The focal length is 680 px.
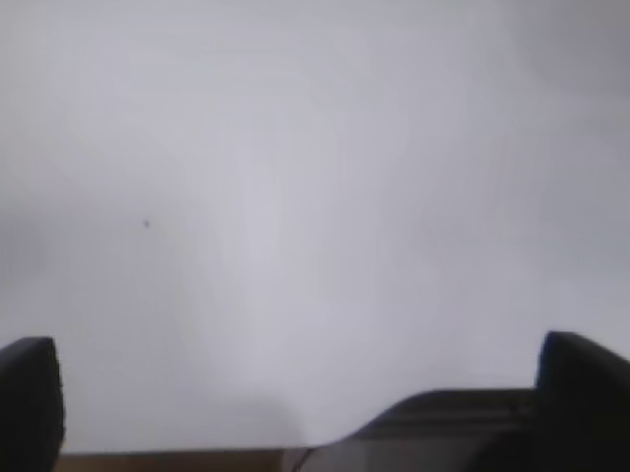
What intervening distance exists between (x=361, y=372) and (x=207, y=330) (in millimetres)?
71

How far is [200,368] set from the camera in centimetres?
29.7

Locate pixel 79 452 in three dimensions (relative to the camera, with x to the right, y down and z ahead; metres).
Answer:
(-0.102, 0.094, 0.294)

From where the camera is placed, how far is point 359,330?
1.002ft

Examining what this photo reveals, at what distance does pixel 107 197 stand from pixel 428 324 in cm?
15.4

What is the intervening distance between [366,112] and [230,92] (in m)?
0.062

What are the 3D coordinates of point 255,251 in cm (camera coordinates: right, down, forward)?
(-2.6, 0.7, 30.3)

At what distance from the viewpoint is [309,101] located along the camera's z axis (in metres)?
0.311

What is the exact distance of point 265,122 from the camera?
308 millimetres

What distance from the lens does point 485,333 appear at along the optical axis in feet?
1.023

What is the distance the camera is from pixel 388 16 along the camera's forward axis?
1.045ft

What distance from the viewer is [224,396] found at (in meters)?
0.297

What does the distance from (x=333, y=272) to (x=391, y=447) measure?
8.4 cm

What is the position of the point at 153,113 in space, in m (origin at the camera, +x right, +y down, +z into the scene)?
(-0.072, -0.055, 0.303)

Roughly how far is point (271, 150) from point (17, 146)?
0.362 ft

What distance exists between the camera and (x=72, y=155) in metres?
0.298

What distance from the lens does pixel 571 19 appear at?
0.329 meters

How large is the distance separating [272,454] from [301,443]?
0.014m
